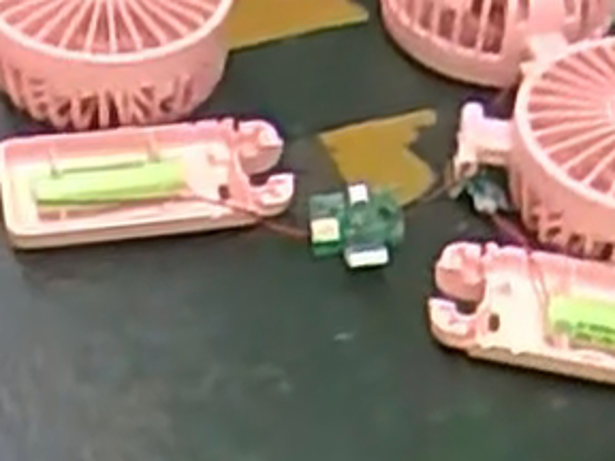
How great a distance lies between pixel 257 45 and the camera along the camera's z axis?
59.3 centimetres

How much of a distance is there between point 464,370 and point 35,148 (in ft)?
0.532

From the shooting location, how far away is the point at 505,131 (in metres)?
0.514

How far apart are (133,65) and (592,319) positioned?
17.3 cm

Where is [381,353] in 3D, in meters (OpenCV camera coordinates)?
(0.023, 0.038, 0.474)

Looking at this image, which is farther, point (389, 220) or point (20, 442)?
point (389, 220)

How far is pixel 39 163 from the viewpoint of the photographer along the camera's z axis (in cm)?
50.7

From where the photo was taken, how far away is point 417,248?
49.9 centimetres

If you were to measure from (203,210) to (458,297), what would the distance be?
0.091 m

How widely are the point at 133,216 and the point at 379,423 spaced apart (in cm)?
11.2

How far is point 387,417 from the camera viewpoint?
456mm

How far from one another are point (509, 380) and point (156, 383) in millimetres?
109

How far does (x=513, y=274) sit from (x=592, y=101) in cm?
6.3

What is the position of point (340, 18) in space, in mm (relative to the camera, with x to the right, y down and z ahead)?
(13, -85, 614)

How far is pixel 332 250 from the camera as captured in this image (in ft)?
1.626

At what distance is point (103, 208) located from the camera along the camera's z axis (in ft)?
1.646

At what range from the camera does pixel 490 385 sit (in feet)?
1.547

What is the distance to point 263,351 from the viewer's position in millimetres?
469

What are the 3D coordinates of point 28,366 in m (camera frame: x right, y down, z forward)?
(-0.083, 0.041, 0.455)
